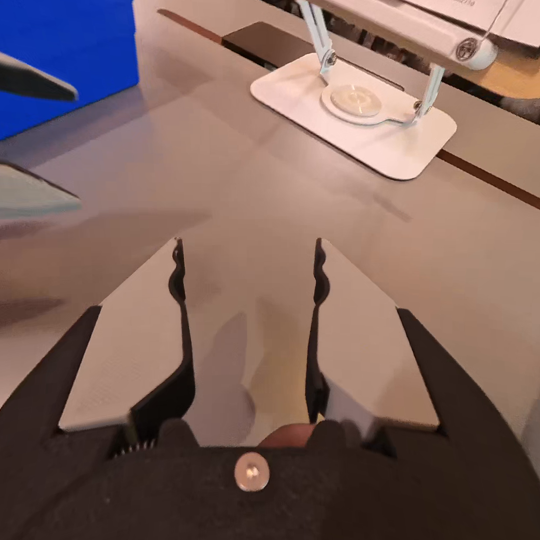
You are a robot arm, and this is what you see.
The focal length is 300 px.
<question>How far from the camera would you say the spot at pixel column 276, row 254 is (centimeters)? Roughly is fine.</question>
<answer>25 cm</answer>
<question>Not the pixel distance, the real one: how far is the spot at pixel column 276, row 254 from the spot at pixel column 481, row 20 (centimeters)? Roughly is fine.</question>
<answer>20 cm</answer>
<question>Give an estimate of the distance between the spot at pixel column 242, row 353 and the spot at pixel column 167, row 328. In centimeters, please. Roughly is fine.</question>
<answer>12 cm</answer>
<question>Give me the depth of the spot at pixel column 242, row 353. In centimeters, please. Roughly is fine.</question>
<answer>20 cm</answer>
